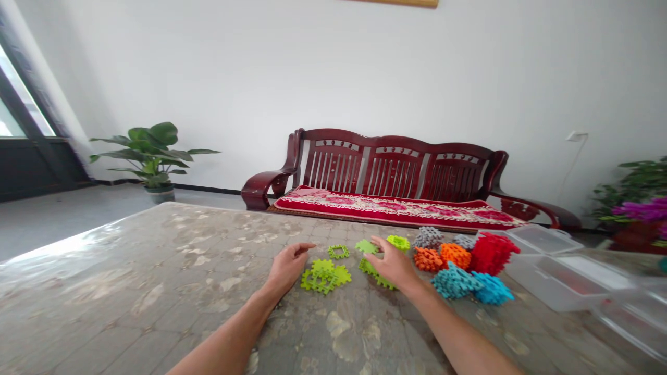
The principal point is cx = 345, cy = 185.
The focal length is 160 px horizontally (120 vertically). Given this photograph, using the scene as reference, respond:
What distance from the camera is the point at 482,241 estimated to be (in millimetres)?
401

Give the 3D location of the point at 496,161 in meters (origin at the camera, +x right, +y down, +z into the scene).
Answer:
(1.188, -0.255, 1.293)

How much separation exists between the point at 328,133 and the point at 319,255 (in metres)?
1.151

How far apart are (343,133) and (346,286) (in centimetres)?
122.9

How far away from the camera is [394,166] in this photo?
4.461 ft

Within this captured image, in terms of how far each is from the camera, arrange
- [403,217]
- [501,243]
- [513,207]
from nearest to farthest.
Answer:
[501,243] < [403,217] < [513,207]

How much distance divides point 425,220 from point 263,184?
93.5 cm

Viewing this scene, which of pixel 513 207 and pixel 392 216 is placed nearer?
pixel 392 216

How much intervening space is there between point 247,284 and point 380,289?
0.278 meters

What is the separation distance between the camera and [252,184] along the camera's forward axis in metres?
0.865

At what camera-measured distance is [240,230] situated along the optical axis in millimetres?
507

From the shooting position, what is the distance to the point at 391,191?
1398mm

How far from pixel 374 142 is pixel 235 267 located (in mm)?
1264

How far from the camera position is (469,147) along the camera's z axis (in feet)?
4.438

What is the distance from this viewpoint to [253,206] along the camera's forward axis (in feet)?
2.882

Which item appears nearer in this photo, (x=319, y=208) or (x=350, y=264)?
(x=350, y=264)

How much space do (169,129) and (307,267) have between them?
1.694 m

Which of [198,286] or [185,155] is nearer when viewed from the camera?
[198,286]

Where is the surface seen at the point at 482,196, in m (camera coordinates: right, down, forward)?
(1.141, 0.129, 1.376)

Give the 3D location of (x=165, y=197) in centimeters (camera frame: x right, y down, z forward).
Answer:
(-164.6, 14.8, 149.0)

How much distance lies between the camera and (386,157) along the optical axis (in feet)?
4.464

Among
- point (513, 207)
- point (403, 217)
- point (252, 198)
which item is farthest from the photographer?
point (513, 207)

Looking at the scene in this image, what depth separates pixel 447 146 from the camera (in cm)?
133.6
